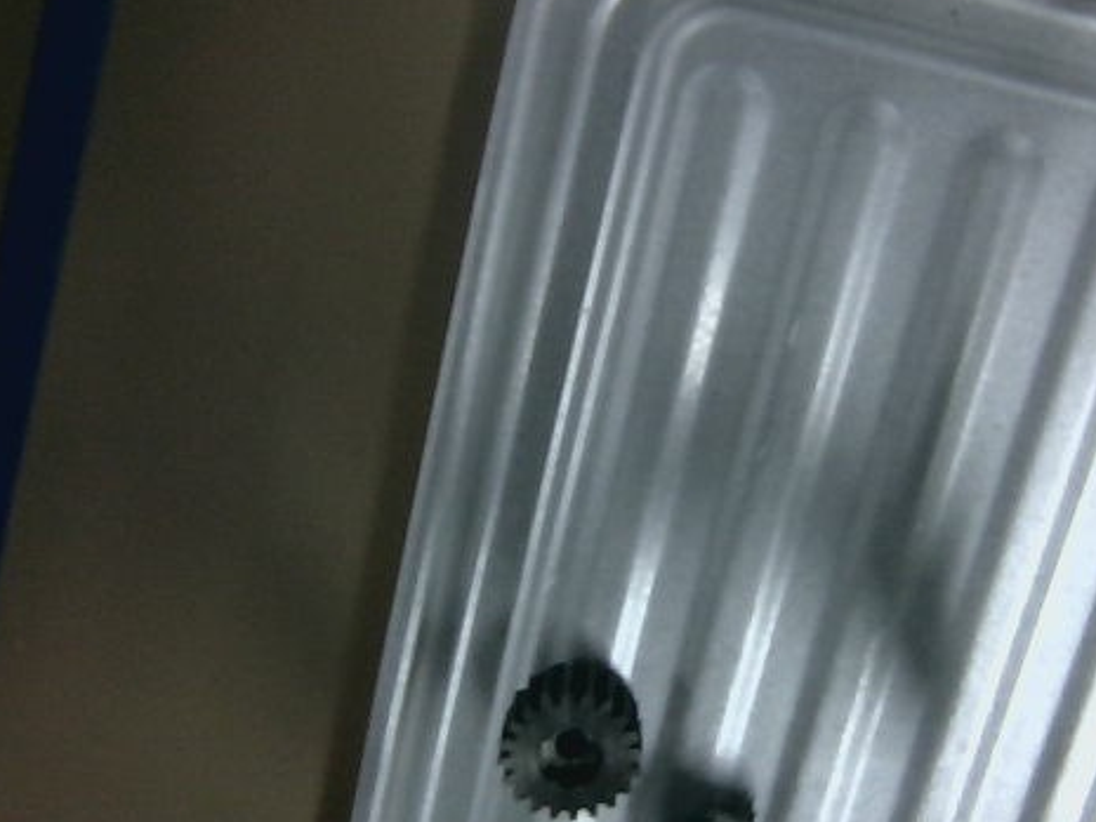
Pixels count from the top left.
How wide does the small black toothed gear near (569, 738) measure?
0.9 inches
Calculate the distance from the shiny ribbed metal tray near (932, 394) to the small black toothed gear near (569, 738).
3.0 inches
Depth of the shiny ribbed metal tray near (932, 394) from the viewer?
6.3 inches
